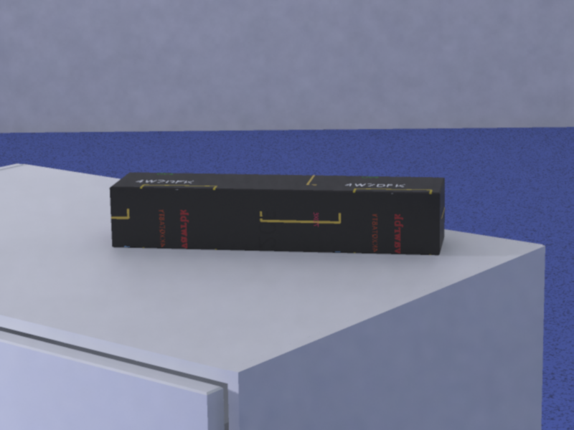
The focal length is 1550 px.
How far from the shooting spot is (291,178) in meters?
0.98

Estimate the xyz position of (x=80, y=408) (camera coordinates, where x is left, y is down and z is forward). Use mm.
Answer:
(105, 98, 789)

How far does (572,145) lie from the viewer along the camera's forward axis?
172.47 inches

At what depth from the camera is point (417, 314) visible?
2.792 feet

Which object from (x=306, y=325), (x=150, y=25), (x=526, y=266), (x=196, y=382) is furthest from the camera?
(x=150, y=25)

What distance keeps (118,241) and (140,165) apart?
127.26 inches

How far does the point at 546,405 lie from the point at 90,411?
1.62 meters

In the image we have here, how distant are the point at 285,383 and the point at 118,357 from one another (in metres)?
0.46

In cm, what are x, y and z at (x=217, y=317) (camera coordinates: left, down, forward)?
(3.7, 5.5, 82.1)

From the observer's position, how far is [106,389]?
77.4cm

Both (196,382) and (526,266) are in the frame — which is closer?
(196,382)

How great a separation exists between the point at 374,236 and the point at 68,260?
0.19 meters

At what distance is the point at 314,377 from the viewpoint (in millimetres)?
782

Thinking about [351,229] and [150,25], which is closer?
[351,229]

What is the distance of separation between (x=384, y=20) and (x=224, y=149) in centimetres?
64.7

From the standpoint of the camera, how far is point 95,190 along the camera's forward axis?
3.745 feet

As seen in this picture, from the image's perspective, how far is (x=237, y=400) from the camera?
2.414 ft

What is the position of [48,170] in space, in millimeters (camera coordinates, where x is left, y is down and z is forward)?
(188, -35, 1221)

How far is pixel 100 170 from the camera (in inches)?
162.93

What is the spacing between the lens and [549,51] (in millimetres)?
4622

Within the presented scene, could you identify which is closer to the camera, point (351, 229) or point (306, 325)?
point (306, 325)

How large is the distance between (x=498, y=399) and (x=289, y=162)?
10.756ft

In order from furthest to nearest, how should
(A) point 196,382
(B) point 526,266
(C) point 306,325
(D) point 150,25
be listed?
(D) point 150,25 > (B) point 526,266 > (C) point 306,325 > (A) point 196,382
